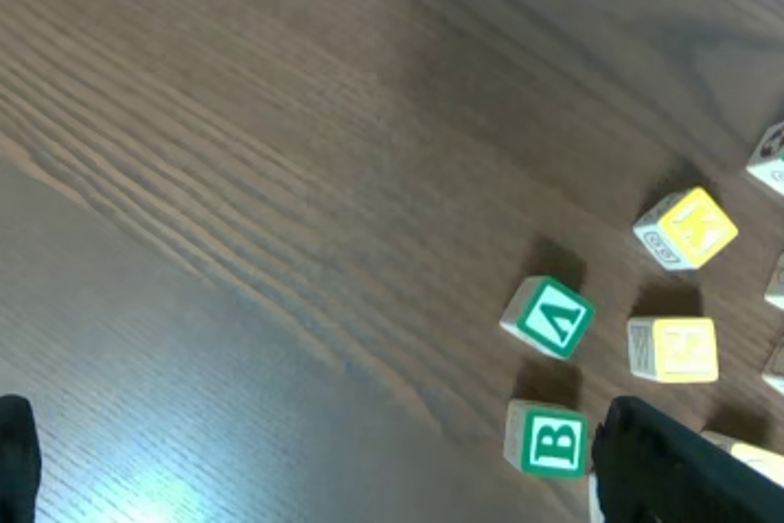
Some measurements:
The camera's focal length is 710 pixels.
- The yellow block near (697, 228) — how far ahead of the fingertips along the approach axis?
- 23.6 cm.
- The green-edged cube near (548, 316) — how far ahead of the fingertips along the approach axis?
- 21.2 cm.
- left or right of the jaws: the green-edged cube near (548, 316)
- Right, I think.
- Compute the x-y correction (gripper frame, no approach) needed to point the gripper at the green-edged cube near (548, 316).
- Shift 11.5 cm right and 13.6 cm down.
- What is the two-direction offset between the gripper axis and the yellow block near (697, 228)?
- Move 19.2 cm right and 10.1 cm down.
